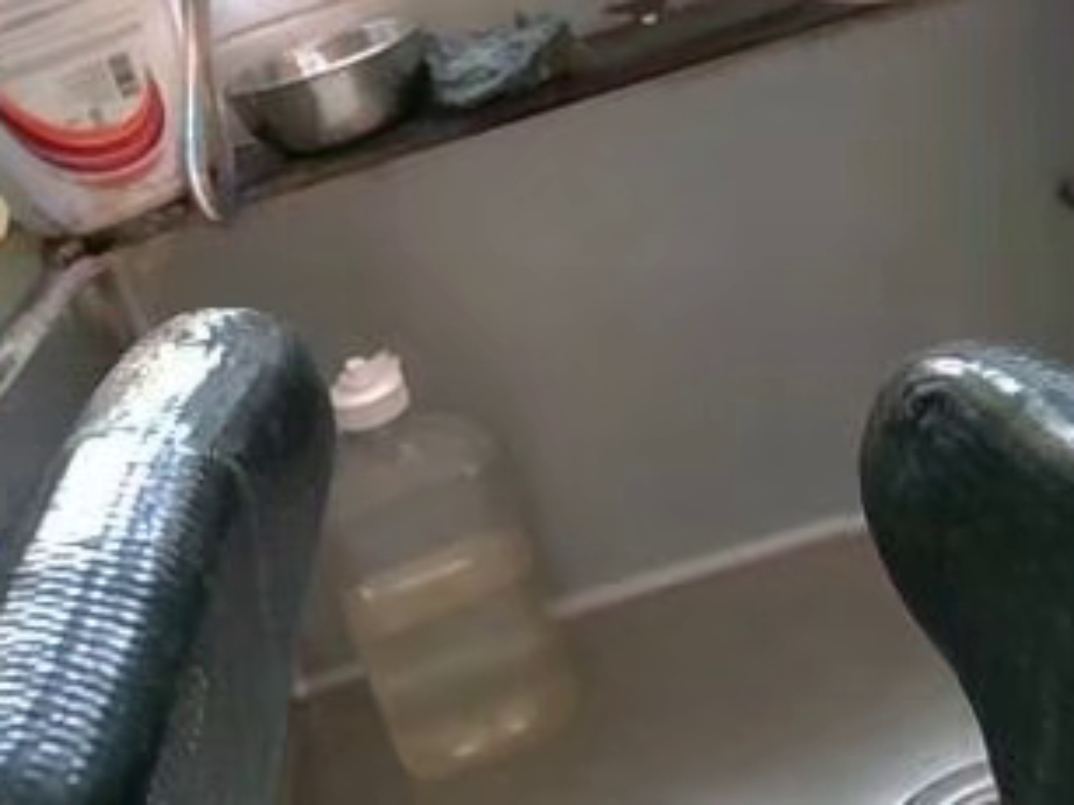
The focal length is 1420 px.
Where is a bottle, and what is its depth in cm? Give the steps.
Position in the image: (428, 554)
Edge pixels: (335, 592), (519, 524)
Apparent size = √((519 - 335)² + (592 - 524)²) = 196 px
Real size ≈ 7.6 cm
Distance = focal length × real size / apparent size = 1420 × 7.6 / 196 = 55.1 cm
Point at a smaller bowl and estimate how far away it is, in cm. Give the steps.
Position in the image: (337, 89)
Edge pixels: (241, 122), (420, 62)
Apparent size = √((420 - 241)² + (122 - 62)²) = 189 px
Real size ≈ 7.4 cm
Distance = focal length × real size / apparent size = 1420 × 7.4 / 189 = 55.6 cm
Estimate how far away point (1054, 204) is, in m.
0.568
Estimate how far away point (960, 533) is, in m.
0.093
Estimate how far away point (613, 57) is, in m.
0.555
